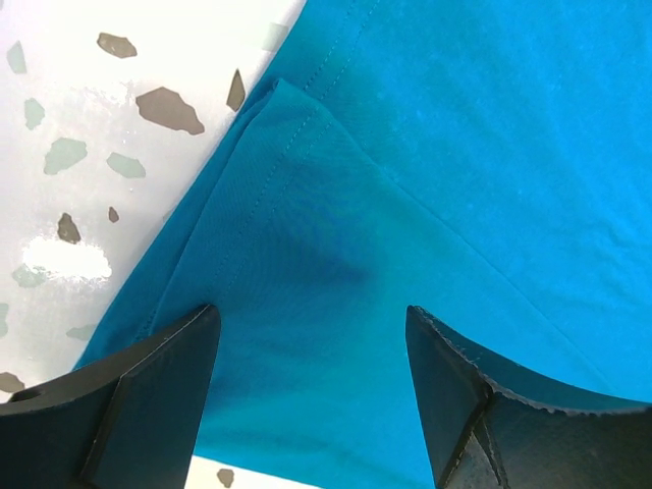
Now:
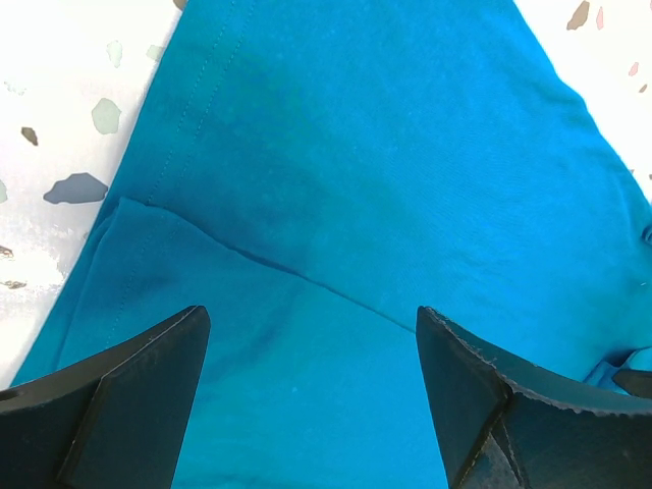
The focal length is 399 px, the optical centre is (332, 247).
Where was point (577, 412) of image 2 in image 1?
on the gripper
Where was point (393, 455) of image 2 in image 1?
out of view
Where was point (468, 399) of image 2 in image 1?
on the gripper
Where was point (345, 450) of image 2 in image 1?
out of view
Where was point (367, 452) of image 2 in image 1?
out of view
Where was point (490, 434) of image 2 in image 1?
on the gripper
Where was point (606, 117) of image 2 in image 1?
out of view
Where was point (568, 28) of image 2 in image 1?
out of view
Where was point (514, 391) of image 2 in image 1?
on the gripper
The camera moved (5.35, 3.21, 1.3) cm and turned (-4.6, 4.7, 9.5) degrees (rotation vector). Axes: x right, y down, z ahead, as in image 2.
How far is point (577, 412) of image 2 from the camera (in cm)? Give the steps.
In image 1: it moves with the camera, so can't triangulate
Depth by eye ~ 5.4 cm
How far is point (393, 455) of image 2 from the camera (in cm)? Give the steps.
In image 1: out of view, so can't triangulate
Depth by eye ~ 27.7 cm
